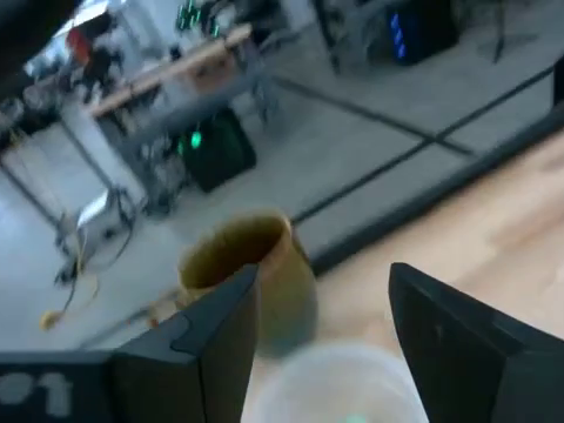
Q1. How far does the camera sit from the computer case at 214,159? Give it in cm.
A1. 289

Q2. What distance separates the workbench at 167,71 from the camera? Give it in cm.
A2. 273

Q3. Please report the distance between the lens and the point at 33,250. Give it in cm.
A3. 336

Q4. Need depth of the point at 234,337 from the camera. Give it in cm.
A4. 8

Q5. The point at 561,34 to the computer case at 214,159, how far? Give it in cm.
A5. 260

